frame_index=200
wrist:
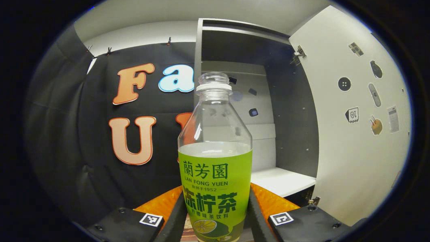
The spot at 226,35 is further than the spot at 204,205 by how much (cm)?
31.7
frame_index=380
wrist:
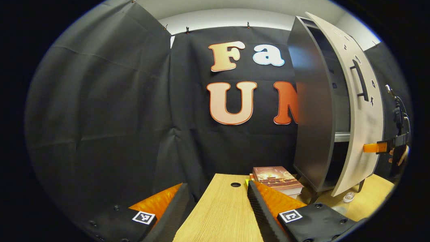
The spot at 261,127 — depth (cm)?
77.7
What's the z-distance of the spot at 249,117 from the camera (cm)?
79.8
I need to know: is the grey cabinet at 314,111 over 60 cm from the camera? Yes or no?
no
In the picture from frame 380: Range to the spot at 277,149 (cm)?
74.8
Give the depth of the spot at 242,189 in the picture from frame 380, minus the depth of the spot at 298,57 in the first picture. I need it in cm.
20.5
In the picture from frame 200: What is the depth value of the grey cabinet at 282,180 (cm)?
36.0
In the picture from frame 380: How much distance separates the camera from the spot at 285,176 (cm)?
46.6
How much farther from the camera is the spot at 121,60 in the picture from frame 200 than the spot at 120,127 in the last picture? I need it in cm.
24.8
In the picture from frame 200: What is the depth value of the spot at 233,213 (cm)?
8.1
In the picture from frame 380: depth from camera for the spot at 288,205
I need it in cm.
7.3
